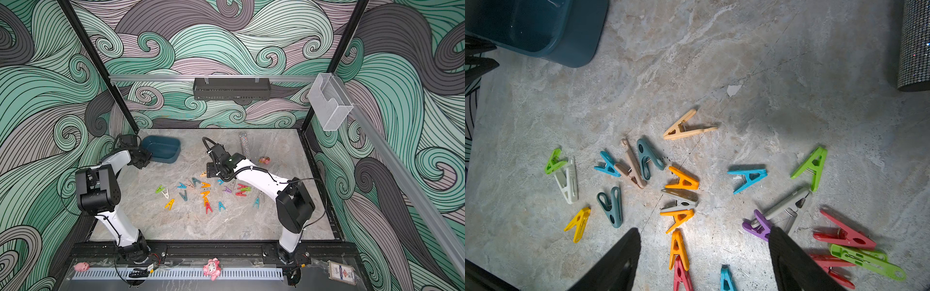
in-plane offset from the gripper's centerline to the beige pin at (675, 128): left 3cm, up 0cm
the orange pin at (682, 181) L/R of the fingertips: left
